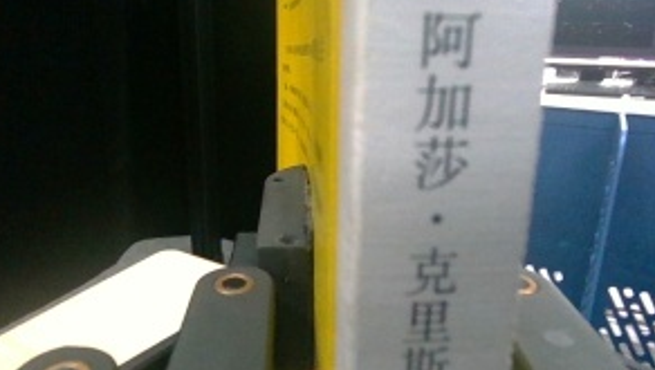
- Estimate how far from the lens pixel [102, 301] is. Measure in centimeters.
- Looks like 60.1 cm.
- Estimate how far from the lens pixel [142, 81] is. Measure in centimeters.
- Looks like 154.8 cm.
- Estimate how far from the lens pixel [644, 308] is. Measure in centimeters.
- Looks like 38.7 cm.
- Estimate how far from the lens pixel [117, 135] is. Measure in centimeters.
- Looks like 150.6 cm.
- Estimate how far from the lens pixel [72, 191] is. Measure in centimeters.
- Looks like 140.1 cm.
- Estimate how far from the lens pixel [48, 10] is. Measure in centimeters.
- Looks like 120.7 cm.
